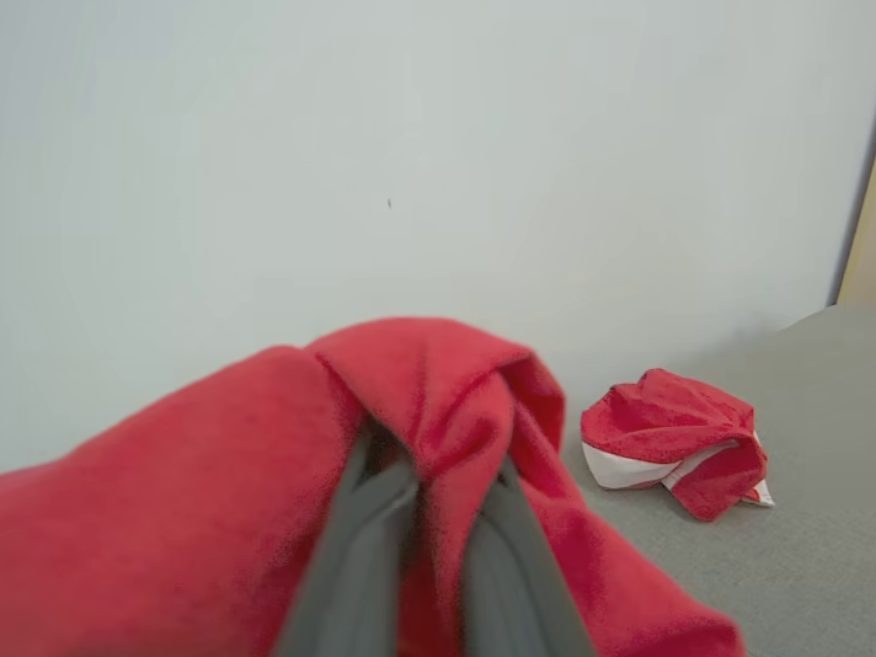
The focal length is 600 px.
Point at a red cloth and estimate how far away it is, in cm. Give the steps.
Pixel: (660, 417)
Opposite edges: (613, 388), (757, 484)
Span in pixels = sqrt((757 - 613)^2 + (484 - 388)^2) = 173 px
Real span ≈ 16.6 cm
Distance = focal length * real span / span in pixels = 600 * 16.6 / 173 = 57.6 cm
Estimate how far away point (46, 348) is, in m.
0.443
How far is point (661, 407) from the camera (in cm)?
58.1
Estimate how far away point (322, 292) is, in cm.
58.4
